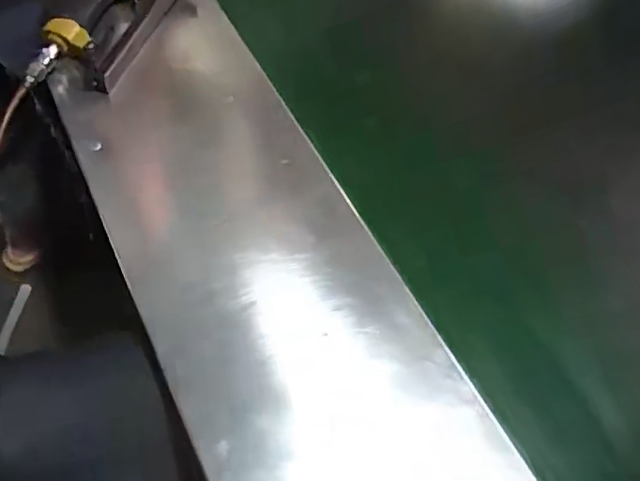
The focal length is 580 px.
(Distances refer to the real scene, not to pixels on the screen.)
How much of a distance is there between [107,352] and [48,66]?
0.315m

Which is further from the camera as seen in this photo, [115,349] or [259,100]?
[259,100]

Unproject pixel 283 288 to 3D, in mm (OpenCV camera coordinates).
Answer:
(-38, 41, 507)

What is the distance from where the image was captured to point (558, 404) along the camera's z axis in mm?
593

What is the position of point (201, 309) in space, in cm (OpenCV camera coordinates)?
(-10.6, 5.8, 48.2)

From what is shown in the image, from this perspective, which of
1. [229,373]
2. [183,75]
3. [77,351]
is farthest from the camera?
[183,75]

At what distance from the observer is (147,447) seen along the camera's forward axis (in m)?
0.554

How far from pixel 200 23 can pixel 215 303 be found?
1.180 ft

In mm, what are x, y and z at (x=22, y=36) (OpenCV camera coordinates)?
(-322, -222, 558)

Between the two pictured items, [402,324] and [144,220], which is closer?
[402,324]

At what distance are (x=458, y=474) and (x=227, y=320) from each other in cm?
20.8

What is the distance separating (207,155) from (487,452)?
447 millimetres

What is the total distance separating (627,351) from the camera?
0.599m

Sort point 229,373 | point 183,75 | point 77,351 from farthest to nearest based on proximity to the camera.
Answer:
1. point 183,75
2. point 77,351
3. point 229,373

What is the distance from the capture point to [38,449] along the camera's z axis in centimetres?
51.1

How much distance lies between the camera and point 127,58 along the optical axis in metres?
0.607

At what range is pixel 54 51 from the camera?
57.1cm

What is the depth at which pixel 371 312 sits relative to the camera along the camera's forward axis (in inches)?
20.14

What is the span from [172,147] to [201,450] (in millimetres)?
399

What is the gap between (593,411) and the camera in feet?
1.924

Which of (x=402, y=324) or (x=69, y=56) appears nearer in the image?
(x=402, y=324)

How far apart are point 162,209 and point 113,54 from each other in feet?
0.721

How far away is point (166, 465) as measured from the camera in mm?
558
